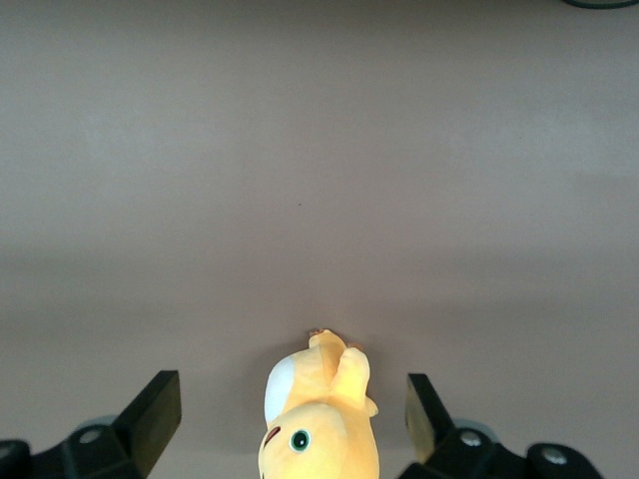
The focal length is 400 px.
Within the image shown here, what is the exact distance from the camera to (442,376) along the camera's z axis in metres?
0.568

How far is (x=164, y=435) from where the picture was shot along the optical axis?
0.131 meters

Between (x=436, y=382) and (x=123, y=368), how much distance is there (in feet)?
1.498

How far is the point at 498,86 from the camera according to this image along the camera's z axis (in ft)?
1.642

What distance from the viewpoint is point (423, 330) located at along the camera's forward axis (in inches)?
21.18

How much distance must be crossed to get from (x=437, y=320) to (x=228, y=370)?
295 millimetres

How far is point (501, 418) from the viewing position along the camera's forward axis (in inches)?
22.01

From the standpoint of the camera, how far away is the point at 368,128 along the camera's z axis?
19.94 inches

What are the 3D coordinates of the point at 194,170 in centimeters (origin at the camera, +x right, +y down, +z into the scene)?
(-17.1, -8.7, 51.5)

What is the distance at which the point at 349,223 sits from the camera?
0.521m

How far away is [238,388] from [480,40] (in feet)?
1.820

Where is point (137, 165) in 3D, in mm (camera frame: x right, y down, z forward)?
(-245, -93, 517)

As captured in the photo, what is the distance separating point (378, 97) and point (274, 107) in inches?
5.26

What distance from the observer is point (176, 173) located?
0.517 meters

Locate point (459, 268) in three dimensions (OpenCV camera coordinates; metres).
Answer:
(0.178, 0.043, 0.527)

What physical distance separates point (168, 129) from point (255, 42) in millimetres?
155

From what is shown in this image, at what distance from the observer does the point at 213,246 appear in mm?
528

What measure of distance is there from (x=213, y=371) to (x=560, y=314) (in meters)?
0.479
